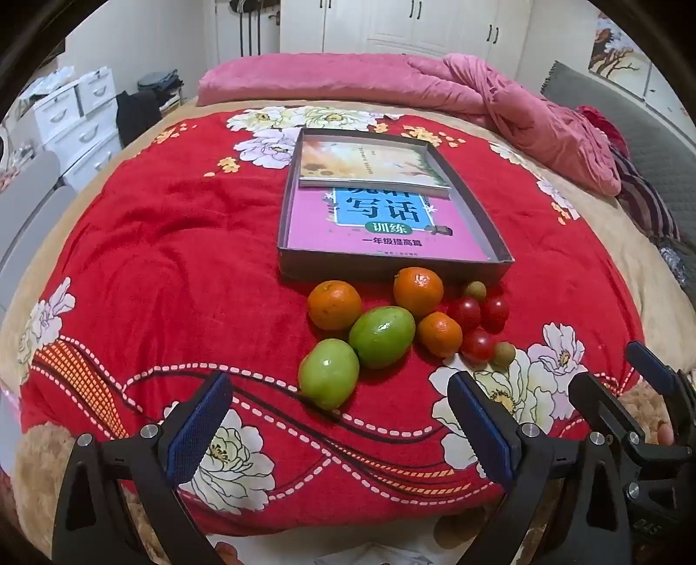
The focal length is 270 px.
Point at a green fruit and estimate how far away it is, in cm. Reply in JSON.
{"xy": [383, 334], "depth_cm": 18.3}
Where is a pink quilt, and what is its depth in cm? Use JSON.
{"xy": [457, 85], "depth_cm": 61.2}
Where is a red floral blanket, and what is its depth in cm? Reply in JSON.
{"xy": [165, 287], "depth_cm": 21.0}
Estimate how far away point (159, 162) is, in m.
0.34
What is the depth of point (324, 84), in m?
0.58
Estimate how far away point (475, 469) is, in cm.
16.1
